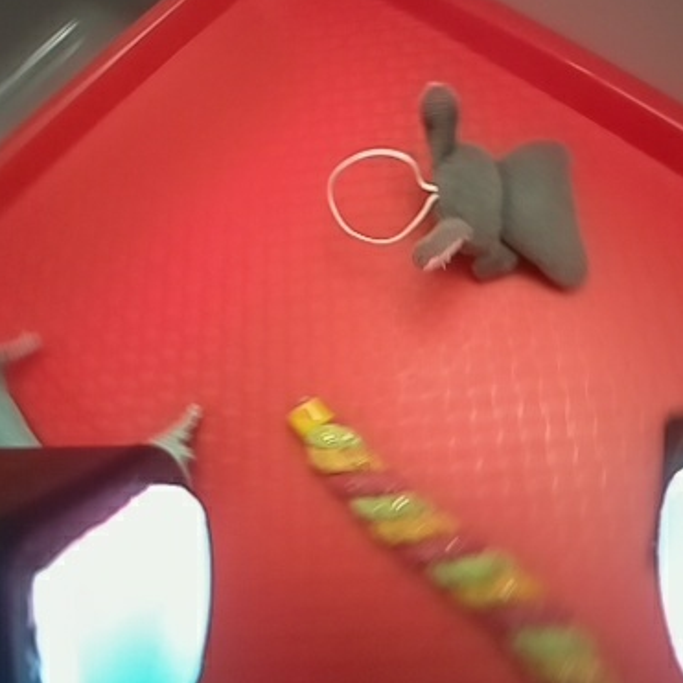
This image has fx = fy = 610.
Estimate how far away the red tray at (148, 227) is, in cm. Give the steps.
Physical span ~ 28.0 cm
Opposite edges: (210, 644), (645, 87)
Span in pixels = sqrt((645 - 210)**2 + (644 - 87)**2) = 707 px
Distance from the camera = focal length * physical span / span in pixels = 610 * 28.0 / 707 = 24.2 cm
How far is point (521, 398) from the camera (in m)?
0.232
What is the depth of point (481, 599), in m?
0.207
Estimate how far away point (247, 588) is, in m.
0.214
